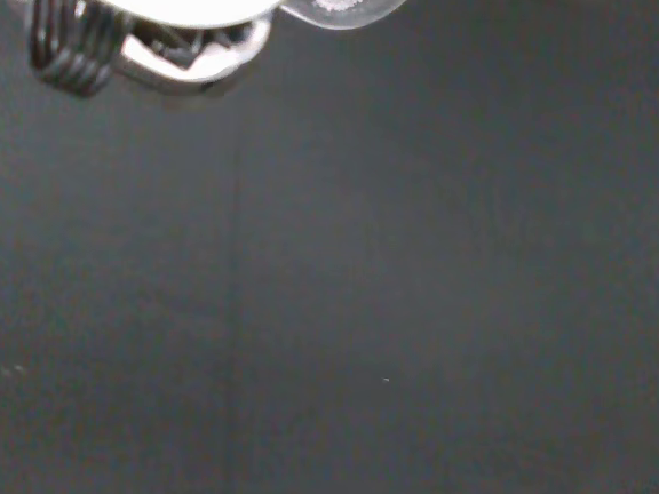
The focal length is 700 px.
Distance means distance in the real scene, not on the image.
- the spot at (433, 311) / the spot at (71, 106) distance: 9.4 inches
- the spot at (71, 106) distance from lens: 15.6 inches
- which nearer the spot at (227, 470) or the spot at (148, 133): the spot at (227, 470)
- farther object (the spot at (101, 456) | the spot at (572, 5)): the spot at (572, 5)
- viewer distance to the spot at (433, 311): 16.1 inches
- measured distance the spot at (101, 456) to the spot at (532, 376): 9.5 inches
